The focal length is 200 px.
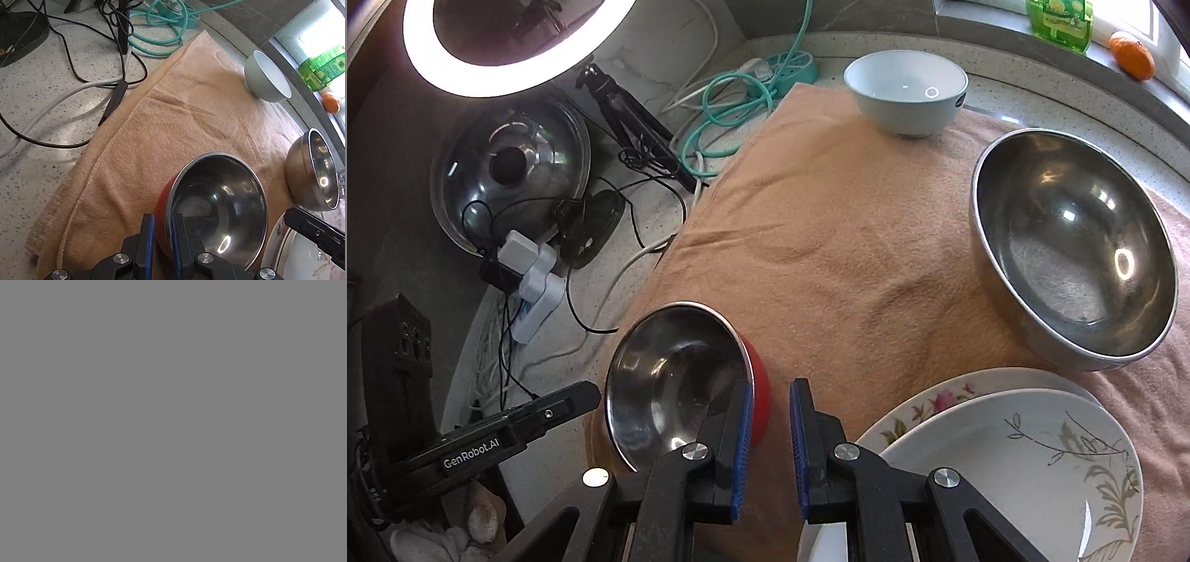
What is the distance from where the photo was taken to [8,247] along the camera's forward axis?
0.394 feet

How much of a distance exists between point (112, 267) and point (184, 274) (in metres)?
0.029

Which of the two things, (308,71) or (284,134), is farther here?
(308,71)

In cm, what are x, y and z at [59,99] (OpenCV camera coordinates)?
(-11.5, -4.6, 18.1)

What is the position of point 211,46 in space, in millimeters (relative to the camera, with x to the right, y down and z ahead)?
(80, -189, 366)

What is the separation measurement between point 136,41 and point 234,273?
1.164ft

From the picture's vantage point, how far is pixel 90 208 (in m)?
0.149

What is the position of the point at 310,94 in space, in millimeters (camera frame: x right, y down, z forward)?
(429, -158, 506)

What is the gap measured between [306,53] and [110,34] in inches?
23.96

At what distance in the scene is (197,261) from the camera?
7.0 centimetres

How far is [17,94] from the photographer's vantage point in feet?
0.609

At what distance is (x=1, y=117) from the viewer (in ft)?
0.472

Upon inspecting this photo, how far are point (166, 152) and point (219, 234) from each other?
0.099m

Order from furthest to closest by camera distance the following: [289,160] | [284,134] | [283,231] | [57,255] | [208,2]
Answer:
[208,2] → [284,134] → [289,160] → [283,231] → [57,255]

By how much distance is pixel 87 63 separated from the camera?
253 millimetres

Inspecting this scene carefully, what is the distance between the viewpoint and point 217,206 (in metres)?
0.175

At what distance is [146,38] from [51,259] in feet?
1.156

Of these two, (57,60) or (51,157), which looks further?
(57,60)

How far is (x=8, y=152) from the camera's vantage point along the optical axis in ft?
0.468

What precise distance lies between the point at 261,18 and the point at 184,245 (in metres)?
0.571

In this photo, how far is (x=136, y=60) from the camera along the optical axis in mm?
299

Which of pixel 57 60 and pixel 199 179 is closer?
pixel 199 179

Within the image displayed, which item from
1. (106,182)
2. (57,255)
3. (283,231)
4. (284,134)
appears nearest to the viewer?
(57,255)
